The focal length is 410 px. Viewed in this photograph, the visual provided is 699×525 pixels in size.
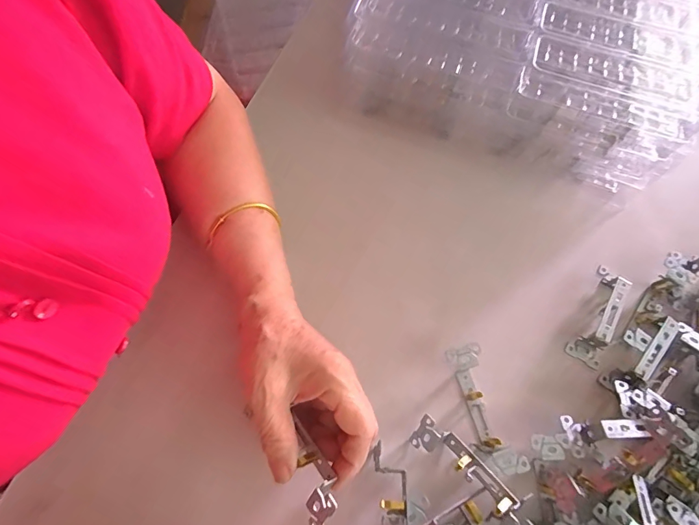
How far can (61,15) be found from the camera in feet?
0.67

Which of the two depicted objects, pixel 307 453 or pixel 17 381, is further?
pixel 307 453

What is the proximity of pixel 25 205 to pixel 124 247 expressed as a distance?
2.34 inches

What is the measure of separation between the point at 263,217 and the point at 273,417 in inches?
6.57

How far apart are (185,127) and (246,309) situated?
0.15 m

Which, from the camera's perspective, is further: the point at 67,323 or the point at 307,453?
the point at 307,453

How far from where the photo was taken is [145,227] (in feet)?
0.87

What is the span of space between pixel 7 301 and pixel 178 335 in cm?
17.1

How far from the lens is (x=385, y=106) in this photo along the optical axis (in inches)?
17.87

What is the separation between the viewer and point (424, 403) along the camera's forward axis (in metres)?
0.36

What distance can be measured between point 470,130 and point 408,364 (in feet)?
0.84

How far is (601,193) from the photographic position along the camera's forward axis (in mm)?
455

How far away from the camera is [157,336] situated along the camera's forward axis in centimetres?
36.7

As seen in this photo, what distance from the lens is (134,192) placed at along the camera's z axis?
0.25 metres

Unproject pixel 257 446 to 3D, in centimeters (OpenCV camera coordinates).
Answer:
(-7.9, 15.7, 34.6)

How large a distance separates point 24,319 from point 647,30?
2.019 ft

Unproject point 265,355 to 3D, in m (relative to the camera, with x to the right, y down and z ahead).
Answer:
(-0.060, 0.066, 0.289)

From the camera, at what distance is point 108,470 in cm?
32.0

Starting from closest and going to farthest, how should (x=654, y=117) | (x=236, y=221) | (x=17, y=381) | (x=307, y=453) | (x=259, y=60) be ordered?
(x=17, y=381)
(x=307, y=453)
(x=236, y=221)
(x=654, y=117)
(x=259, y=60)

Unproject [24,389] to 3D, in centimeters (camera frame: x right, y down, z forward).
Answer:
(-17.5, 6.9, 21.9)

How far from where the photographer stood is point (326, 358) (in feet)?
0.95

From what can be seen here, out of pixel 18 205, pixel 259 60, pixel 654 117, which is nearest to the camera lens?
pixel 18 205

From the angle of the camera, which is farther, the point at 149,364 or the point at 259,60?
the point at 259,60
